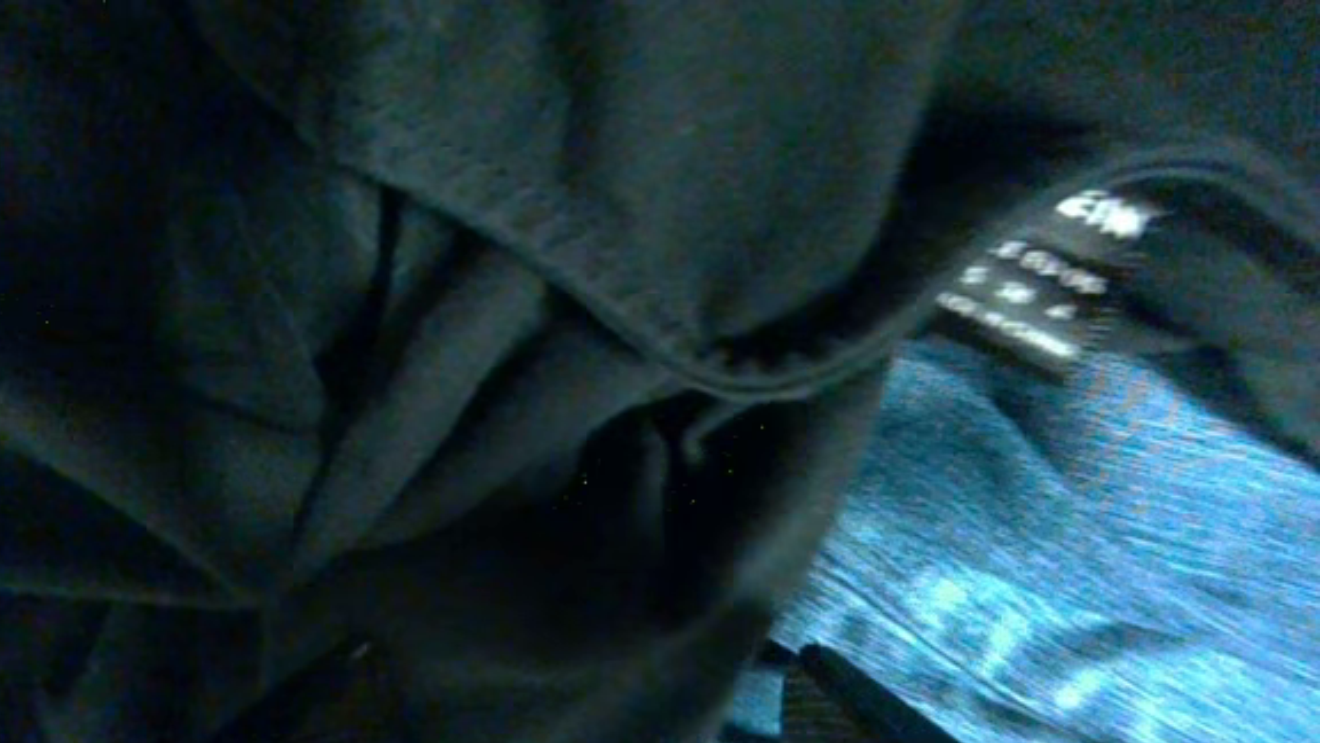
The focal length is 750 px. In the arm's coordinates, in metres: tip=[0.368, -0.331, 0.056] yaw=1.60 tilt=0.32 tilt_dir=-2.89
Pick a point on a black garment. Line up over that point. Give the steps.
Black garment: pixel (390, 306)
Where the gripper would land: (578, 684)
Error right in the picture ≈ -0.024 m
Error up in the picture ≈ 0.048 m
Picture right, in the arm's axes = (cos(yaw), sin(yaw)) = (cos(1.60), sin(1.60)) = (-0.029, 1.000)
Picture up, in the arm's axes = (-sin(yaw), cos(yaw)) = (-1.000, -0.029)
Move = error right · picture right + error up · picture up = -0.024 · (-0.029, 1.000) + 0.048 · (-1.000, -0.029) = (-0.047, -0.025) m
Goal = tip + move = (0.368, -0.331) + (-0.047, -0.025) = (0.321, -0.356) m
Distance to move = √((-0.047)² + (-0.025)²) = 0.053 m
Lined up to begin with (within 0.02 m)? 0.053 ≥ 0.02, so no
